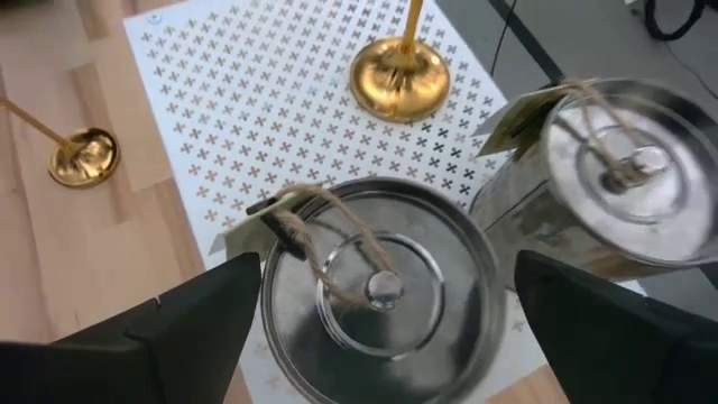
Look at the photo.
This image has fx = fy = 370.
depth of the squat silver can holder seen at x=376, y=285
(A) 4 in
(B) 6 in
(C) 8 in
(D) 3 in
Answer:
A
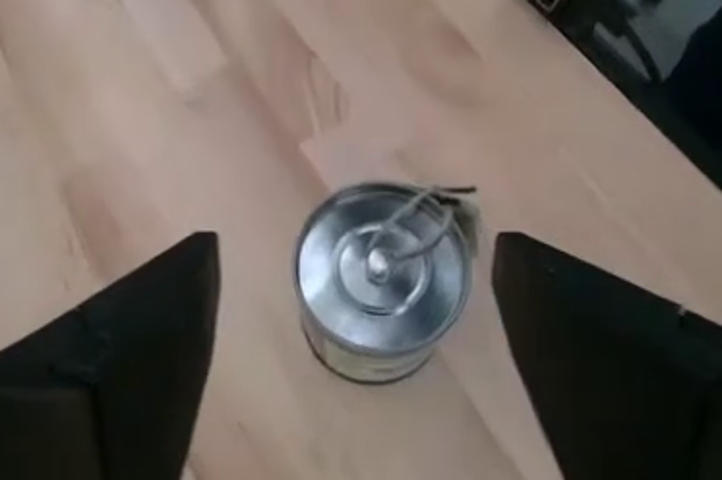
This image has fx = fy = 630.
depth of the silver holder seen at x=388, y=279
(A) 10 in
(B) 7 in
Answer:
A
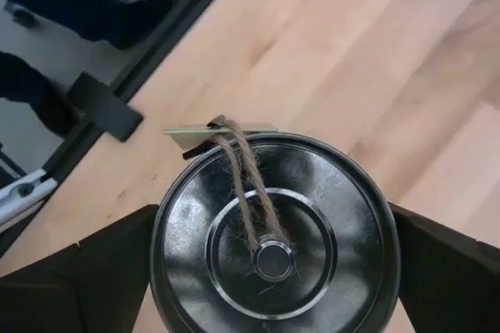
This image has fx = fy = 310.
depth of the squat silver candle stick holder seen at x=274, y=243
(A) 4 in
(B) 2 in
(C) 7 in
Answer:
A
